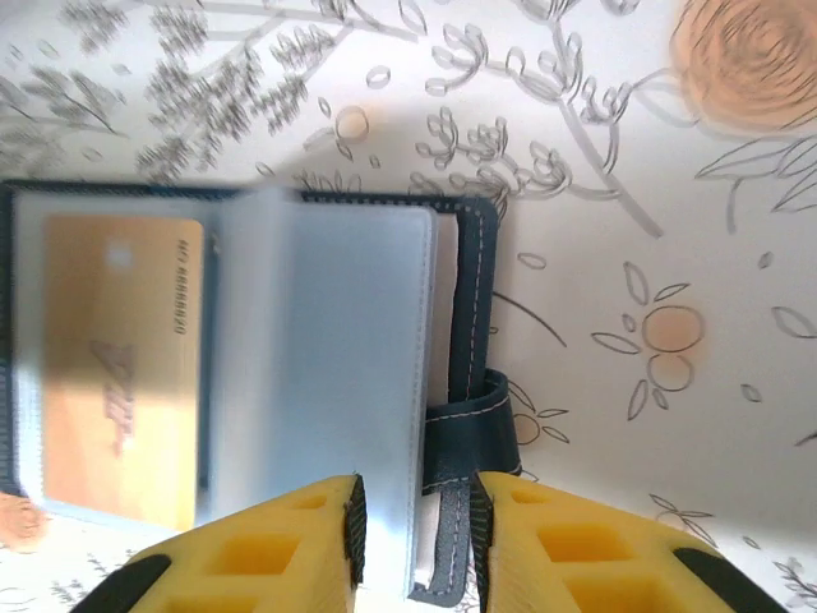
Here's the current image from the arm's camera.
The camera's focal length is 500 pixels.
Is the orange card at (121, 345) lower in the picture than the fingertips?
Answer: no
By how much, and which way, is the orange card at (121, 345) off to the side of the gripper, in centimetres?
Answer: left: 8.2 cm
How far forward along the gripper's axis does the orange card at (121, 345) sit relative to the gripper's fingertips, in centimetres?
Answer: 5.2 cm
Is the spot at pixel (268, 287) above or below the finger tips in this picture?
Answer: above
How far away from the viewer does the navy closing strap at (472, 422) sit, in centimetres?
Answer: 11.6 cm
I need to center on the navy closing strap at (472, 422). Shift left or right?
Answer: right
